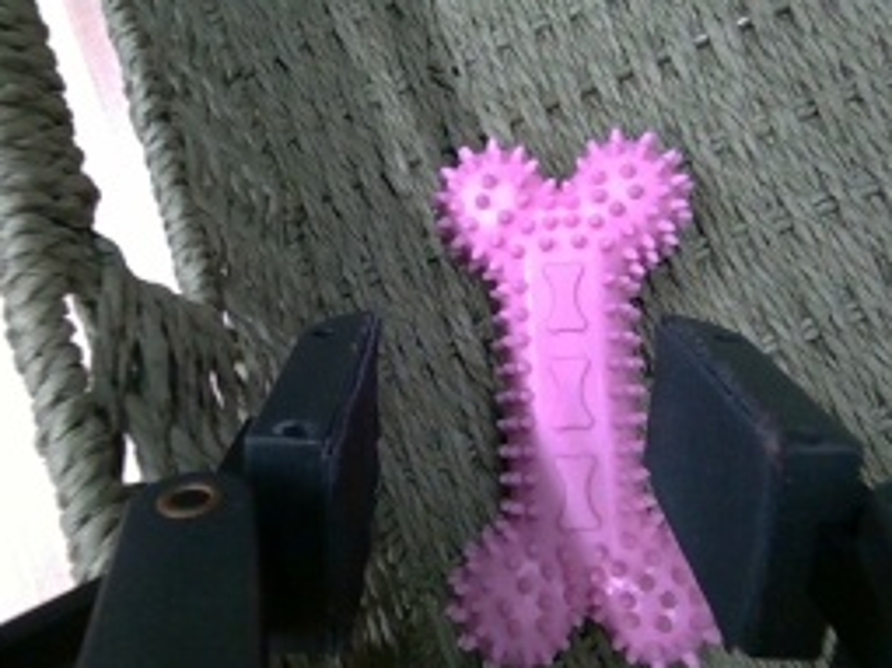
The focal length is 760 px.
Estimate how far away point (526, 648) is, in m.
0.147
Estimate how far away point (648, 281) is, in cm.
18.7
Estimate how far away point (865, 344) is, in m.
0.176
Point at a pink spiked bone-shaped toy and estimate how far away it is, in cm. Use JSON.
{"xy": [578, 557], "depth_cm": 15.1}
